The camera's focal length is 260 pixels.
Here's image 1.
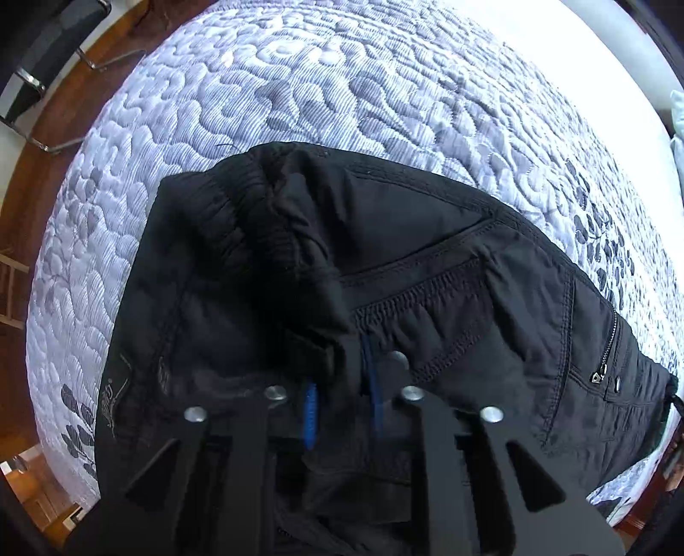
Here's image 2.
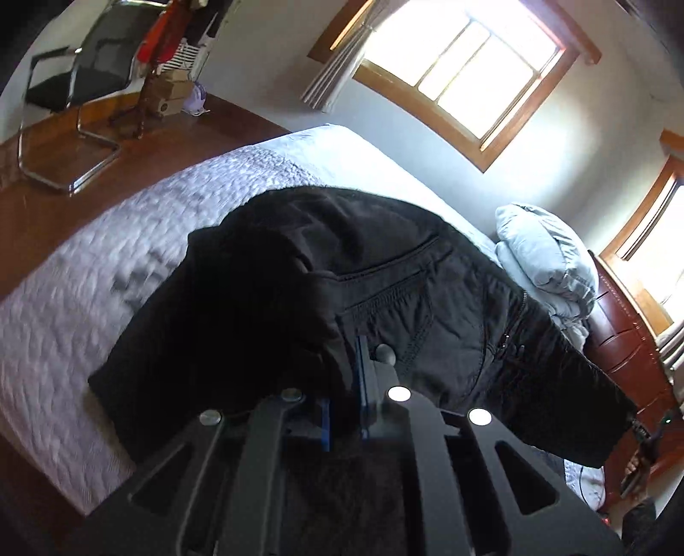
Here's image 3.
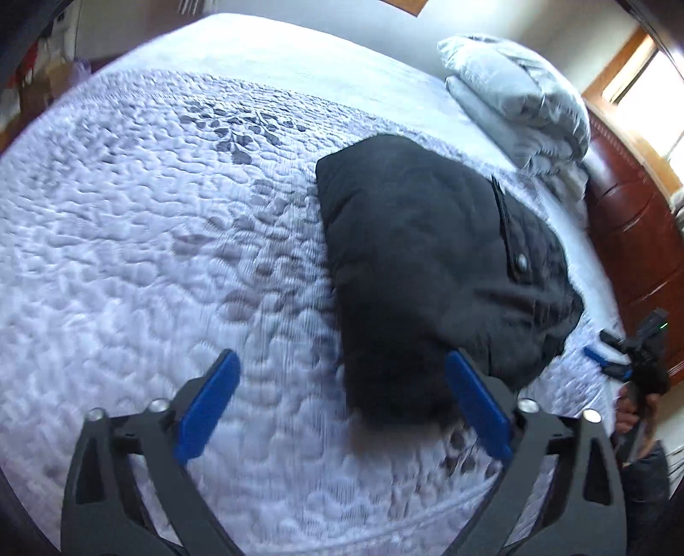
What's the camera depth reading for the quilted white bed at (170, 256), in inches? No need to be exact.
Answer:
7
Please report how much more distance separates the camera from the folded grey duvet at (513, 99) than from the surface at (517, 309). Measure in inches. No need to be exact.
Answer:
17
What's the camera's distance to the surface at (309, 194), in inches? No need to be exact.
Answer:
11
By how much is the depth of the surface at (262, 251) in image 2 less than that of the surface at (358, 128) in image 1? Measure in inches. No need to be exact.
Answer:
4
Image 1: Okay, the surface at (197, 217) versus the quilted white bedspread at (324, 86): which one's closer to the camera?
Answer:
surface at (197, 217)
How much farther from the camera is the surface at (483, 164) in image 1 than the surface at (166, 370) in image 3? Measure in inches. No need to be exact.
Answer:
3
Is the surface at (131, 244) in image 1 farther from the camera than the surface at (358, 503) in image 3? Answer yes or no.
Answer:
yes
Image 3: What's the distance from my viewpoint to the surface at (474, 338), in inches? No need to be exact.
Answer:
6
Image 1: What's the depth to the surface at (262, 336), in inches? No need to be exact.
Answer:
6
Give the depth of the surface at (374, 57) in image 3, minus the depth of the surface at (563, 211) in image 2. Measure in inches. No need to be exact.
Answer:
-41
